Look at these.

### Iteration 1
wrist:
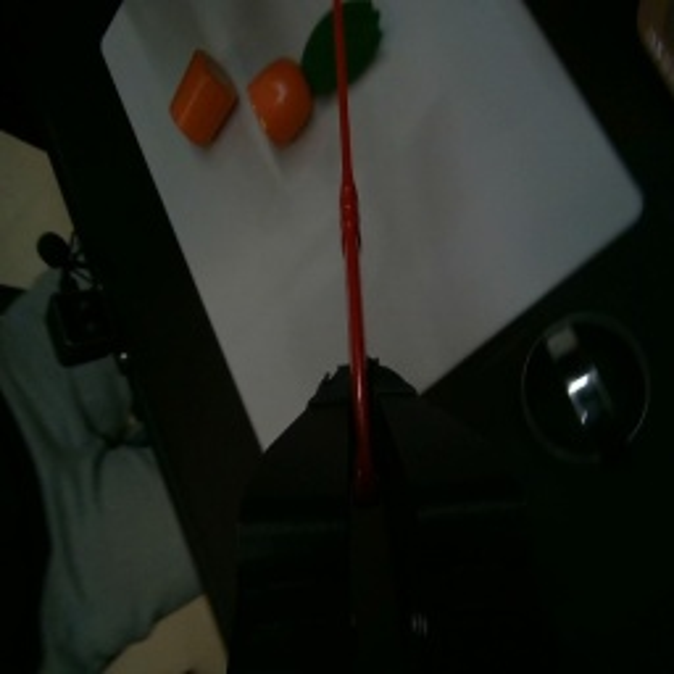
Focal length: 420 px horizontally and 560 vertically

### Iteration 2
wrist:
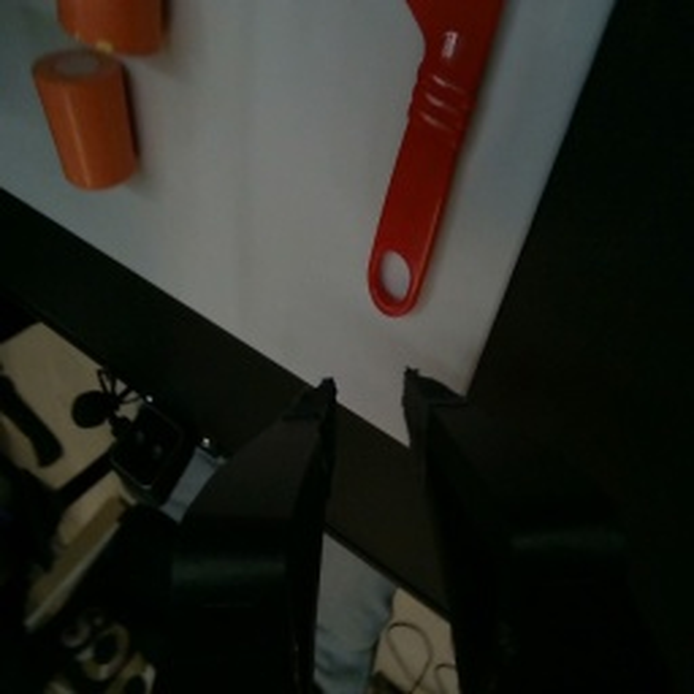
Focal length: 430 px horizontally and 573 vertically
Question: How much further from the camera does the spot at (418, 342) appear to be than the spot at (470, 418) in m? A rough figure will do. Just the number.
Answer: 0.09

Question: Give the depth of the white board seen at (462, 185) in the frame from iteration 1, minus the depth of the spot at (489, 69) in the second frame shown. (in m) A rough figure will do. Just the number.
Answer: 0.10

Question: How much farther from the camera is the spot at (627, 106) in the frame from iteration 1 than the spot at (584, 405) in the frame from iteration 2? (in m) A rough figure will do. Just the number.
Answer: 0.03

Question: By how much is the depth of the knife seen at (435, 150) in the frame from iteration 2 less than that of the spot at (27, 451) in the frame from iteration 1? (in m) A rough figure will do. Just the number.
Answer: 0.34

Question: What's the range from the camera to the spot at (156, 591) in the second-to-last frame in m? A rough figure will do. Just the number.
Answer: 0.48

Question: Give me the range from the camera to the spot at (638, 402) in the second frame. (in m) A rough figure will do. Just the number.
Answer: 0.16

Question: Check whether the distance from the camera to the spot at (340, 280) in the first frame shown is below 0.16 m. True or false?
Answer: false

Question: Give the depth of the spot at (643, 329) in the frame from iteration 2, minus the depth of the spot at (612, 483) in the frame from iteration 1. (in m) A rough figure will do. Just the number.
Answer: -0.07

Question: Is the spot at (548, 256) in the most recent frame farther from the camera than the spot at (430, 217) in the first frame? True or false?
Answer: false

